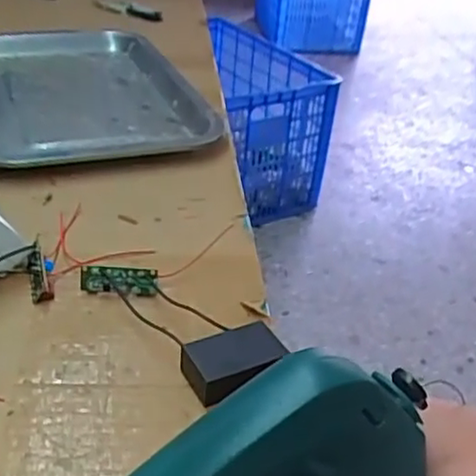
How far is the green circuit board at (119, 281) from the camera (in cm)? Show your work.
Edge pixels: (80, 278), (155, 283)
Real size ≈ 4.4 cm
Size in the image = √((155 − 80)² + (283 − 278)²) = 75 px
Focal length ≈ 670 px
Distance from the camera = focal length × real size ÷ size in the image = 670 × 4.4 ÷ 75 = 39.3 cm
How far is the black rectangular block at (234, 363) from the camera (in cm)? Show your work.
Edge pixels: (188, 383), (268, 326)
Real size ≈ 4.9 cm
Size in the image = √((268 − 188)² + (383 − 326)²) = 98 px
Distance from the camera = focal length × real size ÷ size in the image = 670 × 4.9 ÷ 98 = 33.5 cm
